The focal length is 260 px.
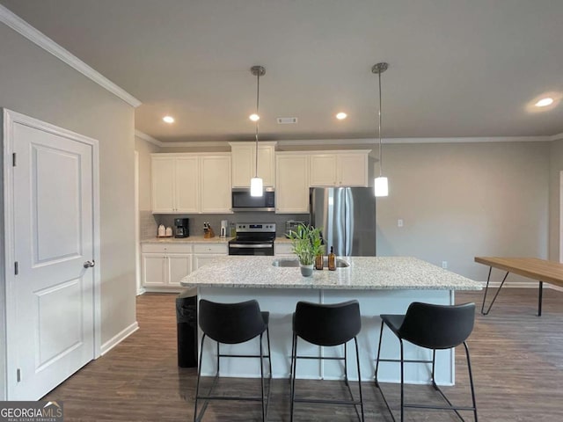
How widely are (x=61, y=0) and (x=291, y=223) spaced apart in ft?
11.8

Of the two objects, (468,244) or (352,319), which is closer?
(352,319)

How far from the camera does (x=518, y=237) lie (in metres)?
4.35

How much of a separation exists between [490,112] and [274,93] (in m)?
2.73

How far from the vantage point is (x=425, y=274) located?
200 cm

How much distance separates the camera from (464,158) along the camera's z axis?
4.38m

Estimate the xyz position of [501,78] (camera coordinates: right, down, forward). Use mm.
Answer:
(2020, -1213, 2383)

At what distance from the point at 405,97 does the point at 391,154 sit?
5.80 feet

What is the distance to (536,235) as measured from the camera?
4320 millimetres

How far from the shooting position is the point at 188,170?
435 centimetres

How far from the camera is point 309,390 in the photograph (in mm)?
1972

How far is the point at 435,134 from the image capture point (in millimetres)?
4195

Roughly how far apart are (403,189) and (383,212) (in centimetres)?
52

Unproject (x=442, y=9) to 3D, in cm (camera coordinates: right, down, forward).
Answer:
(97, -122, 157)

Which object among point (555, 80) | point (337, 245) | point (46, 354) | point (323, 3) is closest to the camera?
point (323, 3)

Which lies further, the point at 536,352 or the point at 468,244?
the point at 468,244

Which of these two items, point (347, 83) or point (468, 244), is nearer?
point (347, 83)

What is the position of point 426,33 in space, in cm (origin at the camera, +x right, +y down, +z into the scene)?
(99, -122, 178)

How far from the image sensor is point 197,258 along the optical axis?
404cm

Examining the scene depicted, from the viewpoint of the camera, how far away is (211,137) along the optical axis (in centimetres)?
434

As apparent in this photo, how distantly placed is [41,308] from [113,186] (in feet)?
3.93

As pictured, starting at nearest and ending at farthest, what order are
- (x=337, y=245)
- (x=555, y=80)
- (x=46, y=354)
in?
(x=46, y=354) < (x=555, y=80) < (x=337, y=245)

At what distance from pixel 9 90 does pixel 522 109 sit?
486cm
